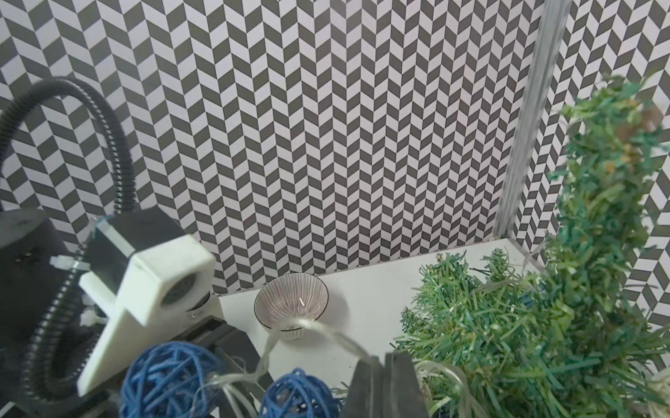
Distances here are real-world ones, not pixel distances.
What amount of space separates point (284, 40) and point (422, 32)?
242 mm

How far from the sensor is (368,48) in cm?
55.6

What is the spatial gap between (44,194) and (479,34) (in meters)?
0.799

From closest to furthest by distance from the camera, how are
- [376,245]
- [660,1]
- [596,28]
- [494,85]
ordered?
[660,1]
[596,28]
[494,85]
[376,245]

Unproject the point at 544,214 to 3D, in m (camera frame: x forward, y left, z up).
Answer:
(0.710, -0.451, -0.009)

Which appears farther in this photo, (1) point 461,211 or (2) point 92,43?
(1) point 461,211

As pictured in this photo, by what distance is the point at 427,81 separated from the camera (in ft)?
2.005

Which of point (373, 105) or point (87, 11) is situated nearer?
point (87, 11)

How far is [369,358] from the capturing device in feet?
0.306

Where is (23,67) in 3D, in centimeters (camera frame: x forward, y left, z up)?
(47.5, 43.6, 18.6)

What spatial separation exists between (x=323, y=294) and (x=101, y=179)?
16.66 inches

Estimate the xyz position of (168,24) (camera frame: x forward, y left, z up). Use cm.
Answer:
(47.9, 24.1, 25.2)

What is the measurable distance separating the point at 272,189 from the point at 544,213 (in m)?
0.574

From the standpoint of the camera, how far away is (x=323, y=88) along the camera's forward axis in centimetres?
57.4

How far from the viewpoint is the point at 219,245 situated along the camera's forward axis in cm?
69.0

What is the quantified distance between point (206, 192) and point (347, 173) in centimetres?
27.0

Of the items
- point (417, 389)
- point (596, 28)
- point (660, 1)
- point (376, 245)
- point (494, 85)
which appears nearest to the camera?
point (417, 389)

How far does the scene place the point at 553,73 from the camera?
62.0cm

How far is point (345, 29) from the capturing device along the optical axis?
1.743 feet

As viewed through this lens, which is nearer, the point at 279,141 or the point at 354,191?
the point at 279,141

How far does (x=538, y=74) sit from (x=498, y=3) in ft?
0.525

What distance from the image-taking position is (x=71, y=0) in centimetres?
44.5

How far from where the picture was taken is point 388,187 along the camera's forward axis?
2.341 ft
